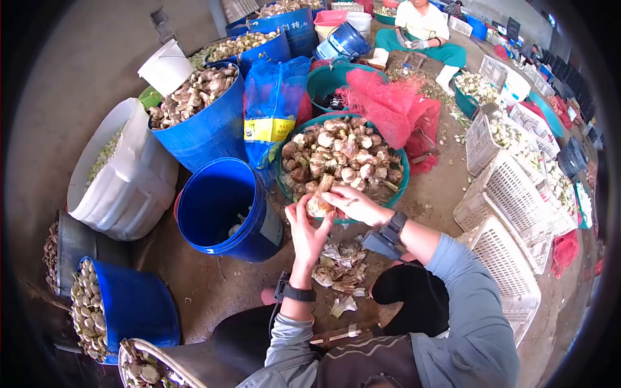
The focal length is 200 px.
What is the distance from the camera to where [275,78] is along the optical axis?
73.6 centimetres

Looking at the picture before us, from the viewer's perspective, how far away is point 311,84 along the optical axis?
1172mm

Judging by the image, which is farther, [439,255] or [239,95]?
[239,95]

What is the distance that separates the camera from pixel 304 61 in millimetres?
793

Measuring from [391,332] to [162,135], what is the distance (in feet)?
3.893

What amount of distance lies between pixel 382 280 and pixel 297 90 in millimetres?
876

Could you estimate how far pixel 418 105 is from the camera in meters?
0.768

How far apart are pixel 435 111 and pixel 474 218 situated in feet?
2.130

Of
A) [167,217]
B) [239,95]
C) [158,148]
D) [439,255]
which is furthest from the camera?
[167,217]

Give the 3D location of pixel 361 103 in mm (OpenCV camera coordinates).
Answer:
(255, -440, 840)

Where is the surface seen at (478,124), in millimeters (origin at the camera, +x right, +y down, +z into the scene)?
(1017, -428, 794)

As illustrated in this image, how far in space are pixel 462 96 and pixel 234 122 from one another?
1.565 m

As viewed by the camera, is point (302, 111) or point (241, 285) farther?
point (302, 111)

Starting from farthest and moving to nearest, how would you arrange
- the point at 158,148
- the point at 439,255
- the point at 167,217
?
the point at 167,217, the point at 158,148, the point at 439,255

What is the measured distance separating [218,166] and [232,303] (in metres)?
0.595

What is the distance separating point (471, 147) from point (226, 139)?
4.637ft

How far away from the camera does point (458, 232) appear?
30.14 inches

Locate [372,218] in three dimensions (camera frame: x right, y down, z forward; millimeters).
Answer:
(118, 40, 345)

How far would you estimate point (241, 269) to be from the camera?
2.690 ft

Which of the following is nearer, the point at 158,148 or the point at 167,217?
the point at 158,148

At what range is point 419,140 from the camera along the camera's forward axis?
977mm

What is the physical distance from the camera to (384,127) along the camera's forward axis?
745 mm

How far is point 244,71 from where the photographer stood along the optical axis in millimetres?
950
